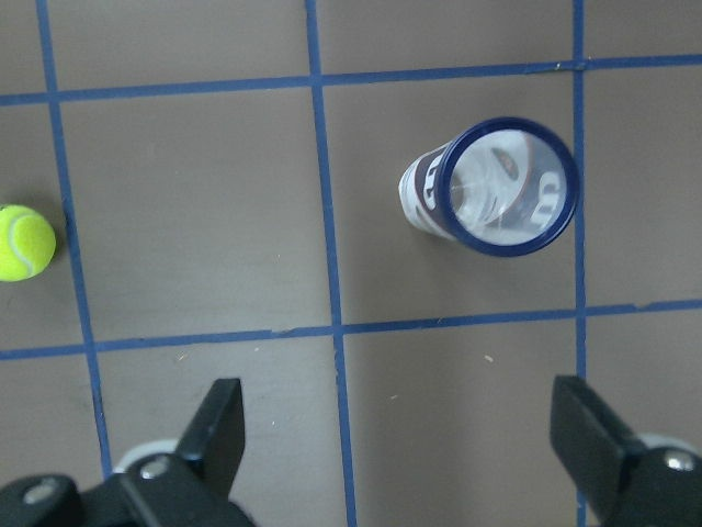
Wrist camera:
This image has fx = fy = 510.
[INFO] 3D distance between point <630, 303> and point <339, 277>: 28.8 cm
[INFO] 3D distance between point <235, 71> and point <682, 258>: 46.3 cm
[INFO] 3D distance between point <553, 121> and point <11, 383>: 57.7 cm
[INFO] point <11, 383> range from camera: 49.7 cm
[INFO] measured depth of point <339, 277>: 49.3 cm
